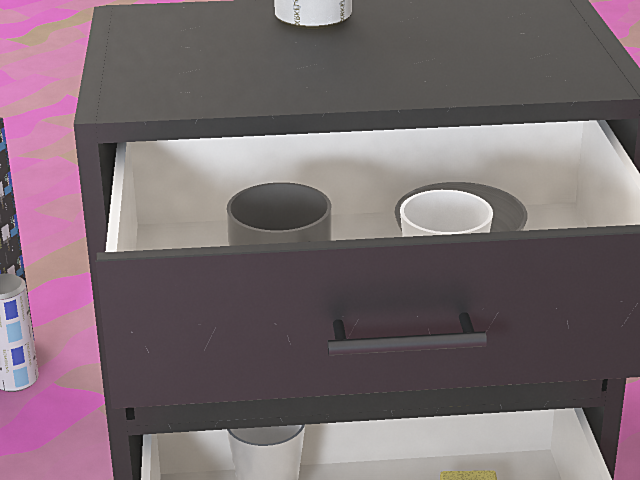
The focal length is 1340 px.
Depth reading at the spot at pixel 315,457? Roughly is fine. Approximately 140 cm.
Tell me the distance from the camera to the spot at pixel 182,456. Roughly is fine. Approximately 138 cm.
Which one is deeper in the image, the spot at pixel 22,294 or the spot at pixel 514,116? The spot at pixel 22,294.
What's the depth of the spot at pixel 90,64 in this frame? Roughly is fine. Approximately 119 cm.
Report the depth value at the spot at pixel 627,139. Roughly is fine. Approximately 116 cm.
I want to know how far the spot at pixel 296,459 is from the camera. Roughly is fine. Approximately 131 cm.
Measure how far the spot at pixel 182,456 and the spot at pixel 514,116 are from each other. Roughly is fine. Approximately 52 cm.
